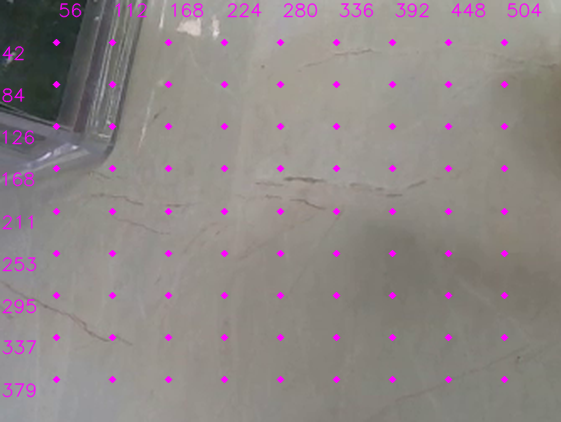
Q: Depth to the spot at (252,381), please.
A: Looks like 12.0cm.
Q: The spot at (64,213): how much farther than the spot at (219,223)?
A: Something like 4.4cm.
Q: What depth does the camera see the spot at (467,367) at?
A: Looks like 9.4cm.
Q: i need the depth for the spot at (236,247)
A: 13.4cm, roughly.
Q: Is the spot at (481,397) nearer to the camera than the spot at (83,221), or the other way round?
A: That would be the spot at (481,397).
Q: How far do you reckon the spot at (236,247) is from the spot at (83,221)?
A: I get 6.0cm.
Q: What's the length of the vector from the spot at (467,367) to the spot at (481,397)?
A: I get 0.5cm.
